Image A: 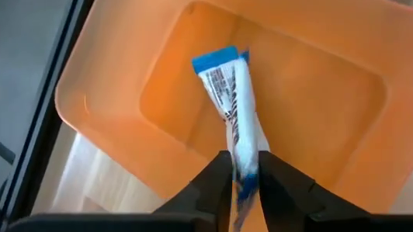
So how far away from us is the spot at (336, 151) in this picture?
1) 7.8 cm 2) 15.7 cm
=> 2) 15.7 cm
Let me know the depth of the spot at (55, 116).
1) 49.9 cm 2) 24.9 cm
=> 2) 24.9 cm
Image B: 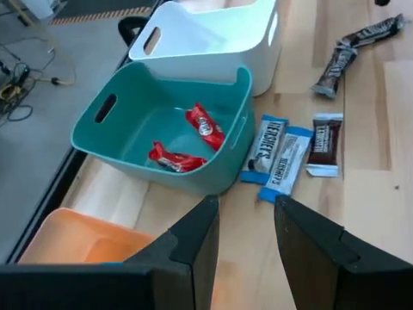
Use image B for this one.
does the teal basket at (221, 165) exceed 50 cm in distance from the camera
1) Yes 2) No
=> 2) No
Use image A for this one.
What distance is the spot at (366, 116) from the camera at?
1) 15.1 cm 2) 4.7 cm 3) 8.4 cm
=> 1) 15.1 cm
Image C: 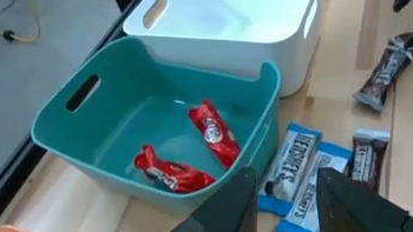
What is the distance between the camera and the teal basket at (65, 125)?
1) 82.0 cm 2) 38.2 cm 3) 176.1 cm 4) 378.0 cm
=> 2) 38.2 cm
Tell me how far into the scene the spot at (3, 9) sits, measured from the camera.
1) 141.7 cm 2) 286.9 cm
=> 2) 286.9 cm
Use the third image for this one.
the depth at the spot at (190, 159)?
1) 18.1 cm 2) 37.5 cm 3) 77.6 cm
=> 2) 37.5 cm
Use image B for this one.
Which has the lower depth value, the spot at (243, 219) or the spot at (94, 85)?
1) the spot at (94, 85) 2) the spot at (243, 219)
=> 2) the spot at (243, 219)
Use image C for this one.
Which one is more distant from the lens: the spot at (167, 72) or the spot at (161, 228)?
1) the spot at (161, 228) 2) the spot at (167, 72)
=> 2) the spot at (167, 72)
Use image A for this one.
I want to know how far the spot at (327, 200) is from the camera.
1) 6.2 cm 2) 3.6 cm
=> 1) 6.2 cm
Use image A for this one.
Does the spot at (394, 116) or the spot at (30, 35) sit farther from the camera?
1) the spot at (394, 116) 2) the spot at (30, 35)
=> 2) the spot at (30, 35)
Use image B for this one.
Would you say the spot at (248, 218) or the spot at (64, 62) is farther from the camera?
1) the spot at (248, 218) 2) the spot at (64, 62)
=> 2) the spot at (64, 62)
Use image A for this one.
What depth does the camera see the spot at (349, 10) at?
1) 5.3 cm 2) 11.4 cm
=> 2) 11.4 cm
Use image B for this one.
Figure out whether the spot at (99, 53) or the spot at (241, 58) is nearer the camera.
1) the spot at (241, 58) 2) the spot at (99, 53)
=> 1) the spot at (241, 58)
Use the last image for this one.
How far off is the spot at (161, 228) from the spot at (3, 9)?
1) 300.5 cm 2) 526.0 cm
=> 1) 300.5 cm
